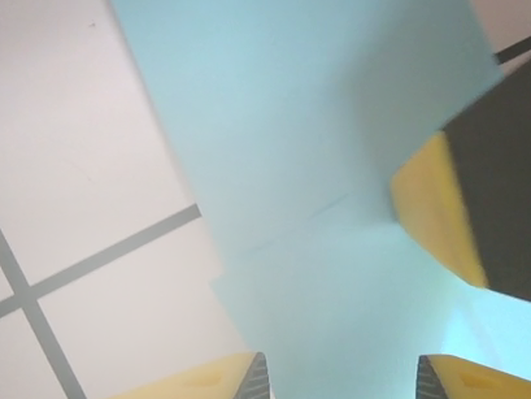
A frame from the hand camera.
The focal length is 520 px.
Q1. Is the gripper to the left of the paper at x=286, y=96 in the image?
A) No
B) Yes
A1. A)

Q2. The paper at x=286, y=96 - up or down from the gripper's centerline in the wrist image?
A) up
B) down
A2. A)

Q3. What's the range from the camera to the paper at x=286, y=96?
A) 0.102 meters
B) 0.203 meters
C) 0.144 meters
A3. C)

